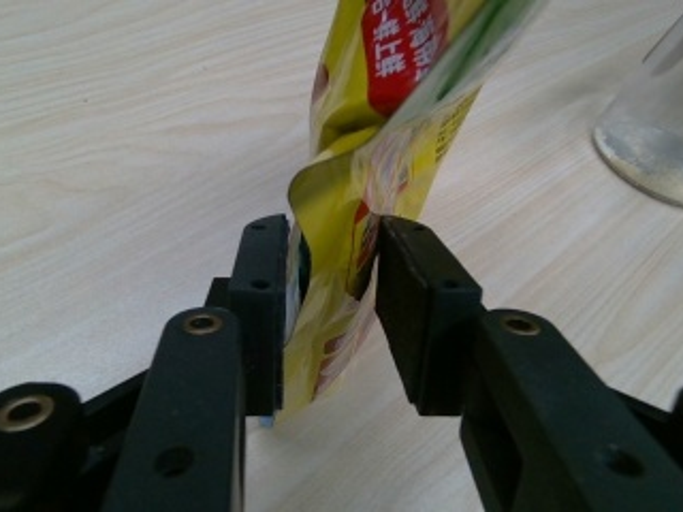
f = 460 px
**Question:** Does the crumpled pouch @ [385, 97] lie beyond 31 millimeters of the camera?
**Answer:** yes

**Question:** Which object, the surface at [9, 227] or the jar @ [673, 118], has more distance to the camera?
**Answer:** jar @ [673, 118]

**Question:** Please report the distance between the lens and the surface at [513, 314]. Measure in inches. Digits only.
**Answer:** 3

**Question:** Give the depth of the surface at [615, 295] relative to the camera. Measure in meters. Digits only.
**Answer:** 0.21

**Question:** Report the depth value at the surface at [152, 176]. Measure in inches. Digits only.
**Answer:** 7

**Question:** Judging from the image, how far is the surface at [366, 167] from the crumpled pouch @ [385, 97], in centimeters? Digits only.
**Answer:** 1

